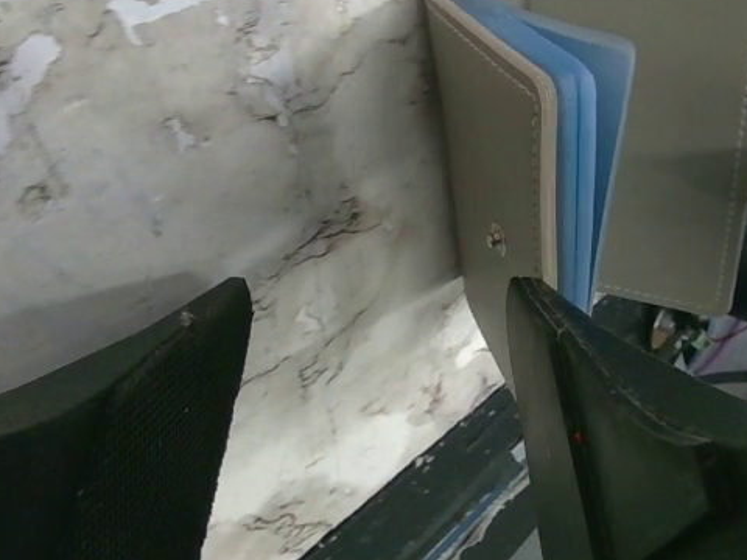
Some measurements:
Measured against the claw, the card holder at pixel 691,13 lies right.
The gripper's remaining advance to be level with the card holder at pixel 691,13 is 5.8 cm.
